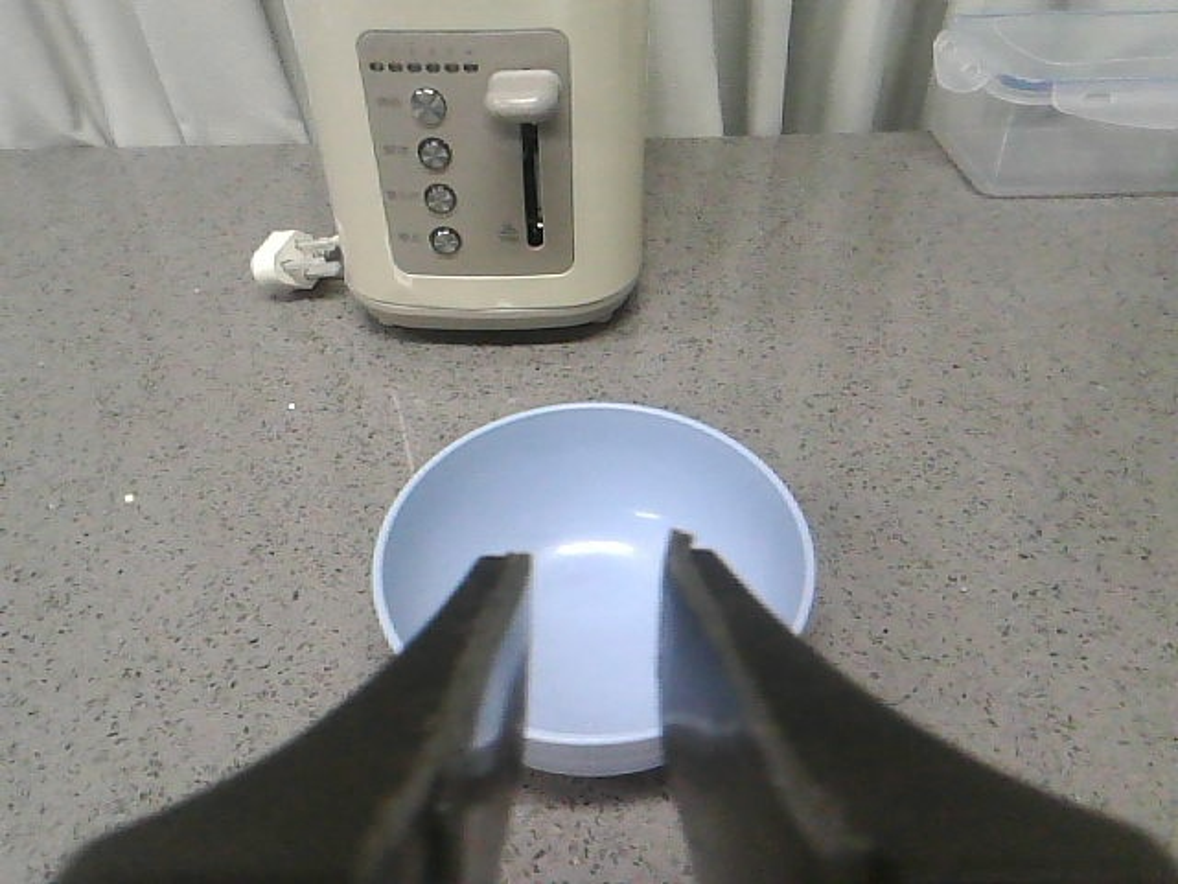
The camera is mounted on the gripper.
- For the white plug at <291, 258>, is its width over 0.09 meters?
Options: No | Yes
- No
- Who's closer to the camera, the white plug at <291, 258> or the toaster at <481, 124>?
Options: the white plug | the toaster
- the toaster
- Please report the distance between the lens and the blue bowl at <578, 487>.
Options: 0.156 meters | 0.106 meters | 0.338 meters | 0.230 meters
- 0.338 meters
